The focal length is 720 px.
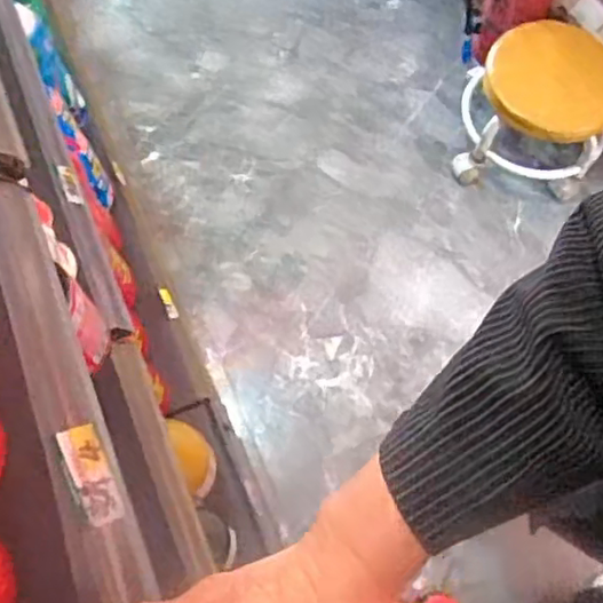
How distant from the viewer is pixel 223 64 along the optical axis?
150.5 cm

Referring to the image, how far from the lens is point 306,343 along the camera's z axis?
128.8cm

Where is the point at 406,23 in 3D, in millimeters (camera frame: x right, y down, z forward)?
(231, -610, 1525)

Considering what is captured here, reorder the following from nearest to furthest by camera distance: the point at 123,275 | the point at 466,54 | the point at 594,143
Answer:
the point at 123,275, the point at 594,143, the point at 466,54

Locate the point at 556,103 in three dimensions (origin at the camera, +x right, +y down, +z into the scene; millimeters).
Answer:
(439, -341, 1198)

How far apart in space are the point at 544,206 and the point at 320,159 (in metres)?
0.45

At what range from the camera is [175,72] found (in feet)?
4.87

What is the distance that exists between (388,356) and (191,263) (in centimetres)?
39.1

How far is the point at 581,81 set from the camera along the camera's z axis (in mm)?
1213

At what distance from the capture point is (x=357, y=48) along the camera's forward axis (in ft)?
4.95

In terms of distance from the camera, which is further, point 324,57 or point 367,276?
point 324,57

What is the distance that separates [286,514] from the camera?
1.18 meters

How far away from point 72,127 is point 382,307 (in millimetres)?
609

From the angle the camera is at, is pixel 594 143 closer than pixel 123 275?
No

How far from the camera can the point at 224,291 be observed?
131.0 centimetres

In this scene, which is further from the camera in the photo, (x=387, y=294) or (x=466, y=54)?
(x=466, y=54)

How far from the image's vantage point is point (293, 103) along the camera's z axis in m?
1.47

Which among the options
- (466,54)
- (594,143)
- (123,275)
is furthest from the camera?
(466,54)

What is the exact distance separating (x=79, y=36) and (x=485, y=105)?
83.7 cm

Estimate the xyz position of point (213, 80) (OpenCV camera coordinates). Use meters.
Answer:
(-0.185, -0.466, 1.493)

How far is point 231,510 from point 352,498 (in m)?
0.62

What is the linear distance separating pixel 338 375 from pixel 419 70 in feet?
2.23

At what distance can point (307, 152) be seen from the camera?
1.41 meters
